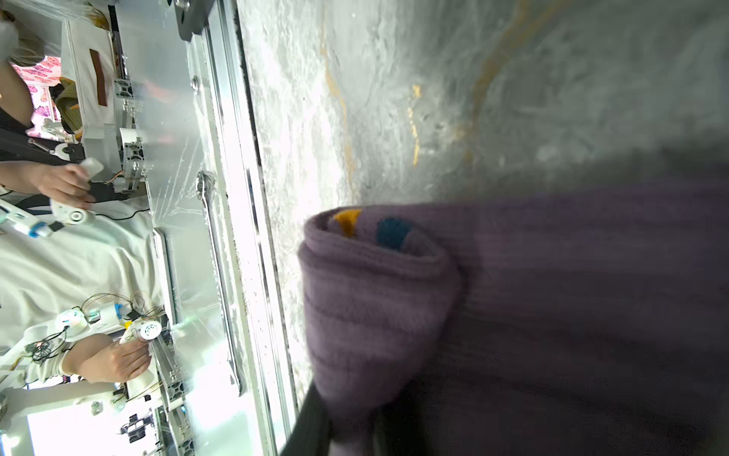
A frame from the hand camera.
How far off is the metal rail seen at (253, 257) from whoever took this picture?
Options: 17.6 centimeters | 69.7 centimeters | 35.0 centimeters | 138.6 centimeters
17.6 centimeters
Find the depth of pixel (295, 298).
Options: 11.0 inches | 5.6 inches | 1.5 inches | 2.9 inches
5.6 inches
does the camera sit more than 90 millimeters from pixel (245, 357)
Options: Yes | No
Yes
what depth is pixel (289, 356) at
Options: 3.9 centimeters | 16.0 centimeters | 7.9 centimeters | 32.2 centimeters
16.0 centimeters
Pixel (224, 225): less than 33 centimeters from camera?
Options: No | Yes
Yes
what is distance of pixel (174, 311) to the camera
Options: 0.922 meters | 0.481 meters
0.481 meters
